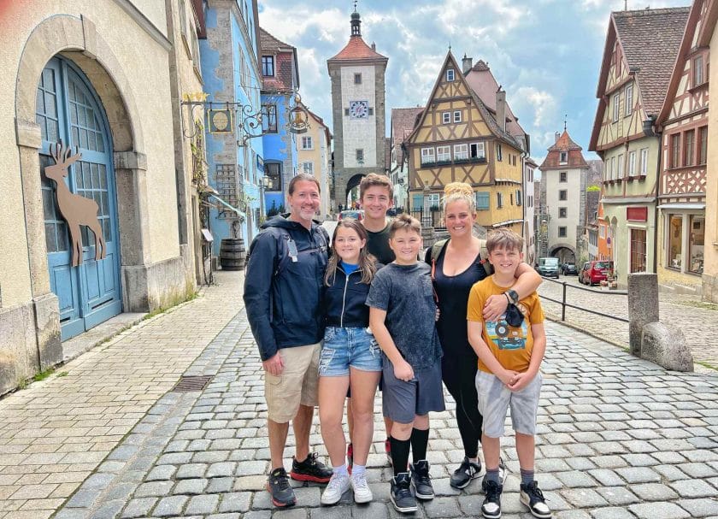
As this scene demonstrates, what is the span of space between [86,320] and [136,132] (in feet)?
10.8

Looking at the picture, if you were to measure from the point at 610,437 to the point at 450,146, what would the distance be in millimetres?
29904

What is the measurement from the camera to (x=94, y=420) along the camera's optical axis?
15.1 ft

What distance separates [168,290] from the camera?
33.4 feet

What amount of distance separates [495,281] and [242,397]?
3098mm

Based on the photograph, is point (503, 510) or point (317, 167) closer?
point (503, 510)

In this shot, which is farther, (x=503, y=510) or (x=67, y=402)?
(x=67, y=402)

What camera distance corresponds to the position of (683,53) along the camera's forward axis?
1723 centimetres

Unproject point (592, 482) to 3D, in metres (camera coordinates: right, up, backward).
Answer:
(1.50, -1.43, -3.48)

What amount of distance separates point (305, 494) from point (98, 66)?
7031mm

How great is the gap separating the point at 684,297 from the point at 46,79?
17.2 metres

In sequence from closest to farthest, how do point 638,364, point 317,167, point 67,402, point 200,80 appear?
point 67,402
point 638,364
point 200,80
point 317,167

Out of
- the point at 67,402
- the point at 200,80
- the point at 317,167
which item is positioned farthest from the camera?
the point at 317,167

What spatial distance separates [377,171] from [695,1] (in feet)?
105

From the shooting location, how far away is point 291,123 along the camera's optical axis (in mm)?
16078

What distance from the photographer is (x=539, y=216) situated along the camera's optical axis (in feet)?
195

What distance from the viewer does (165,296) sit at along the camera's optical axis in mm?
9984

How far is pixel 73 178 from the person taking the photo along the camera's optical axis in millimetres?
7273

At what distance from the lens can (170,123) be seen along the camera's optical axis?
11.2 meters

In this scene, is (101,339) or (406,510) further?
(101,339)

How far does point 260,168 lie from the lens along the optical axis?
1152 inches

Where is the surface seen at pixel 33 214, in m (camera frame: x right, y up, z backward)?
(-3.40, 0.47, -5.66)

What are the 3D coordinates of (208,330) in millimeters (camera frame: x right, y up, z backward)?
(-2344, -1102, -8430)
